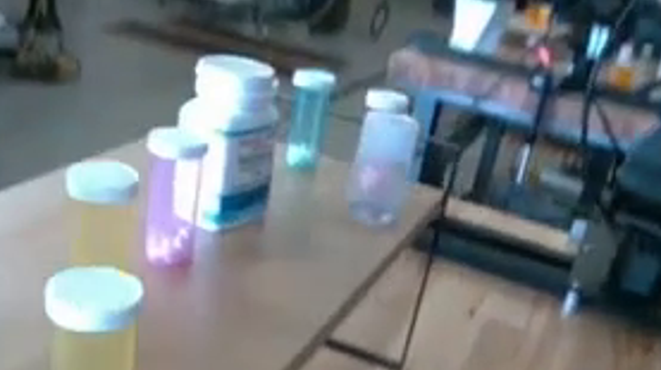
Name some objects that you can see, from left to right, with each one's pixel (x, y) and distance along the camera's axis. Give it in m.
1. yellow vial: [103, 194], 0.281 m
2. purple vial: [175, 156], 0.336 m
3. white pill bottle: [232, 111], 0.379 m
4. clear vial: [313, 89], 0.493 m
5. clear vial: [378, 189], 0.445 m

